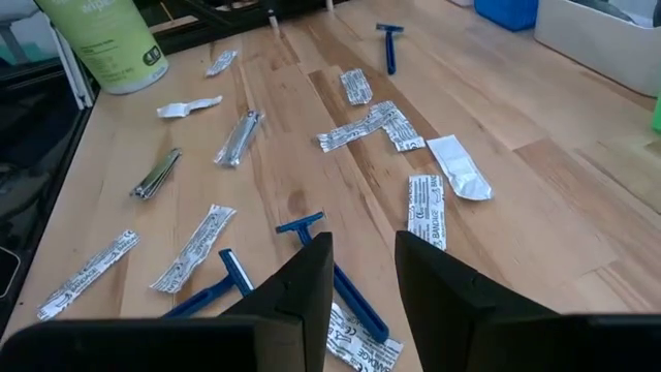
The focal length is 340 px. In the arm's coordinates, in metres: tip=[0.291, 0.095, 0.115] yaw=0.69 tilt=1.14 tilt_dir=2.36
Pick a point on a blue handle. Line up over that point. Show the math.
Blue handle: at (210, 293)
Spot straight below the gripper: (403, 363)
Gap right in the picture ≈ -0.134 m
Gap up in the picture ≈ 0.052 m
Picture right, in the arm's axes = (cos(yaw), sin(yaw)) = (cos(0.69), sin(0.69)) = (0.771, 0.637)
Picture up, in the arm's axes = (-sin(yaw), cos(yaw)) = (-0.637, 0.771)
Move = gap right × picture right + gap up × picture up = -0.134 × (0.771, 0.637) + 0.052 × (-0.637, 0.771) = (-0.136, -0.045) m
New position = tip + move = (0.291, 0.095) + (-0.136, -0.045) = (0.155, 0.050) m
Length of the move = √((-0.136)² + (-0.045)²) = 0.143 m
Lined up already (within 0.02 m)? 0.143 ≥ 0.02, so no
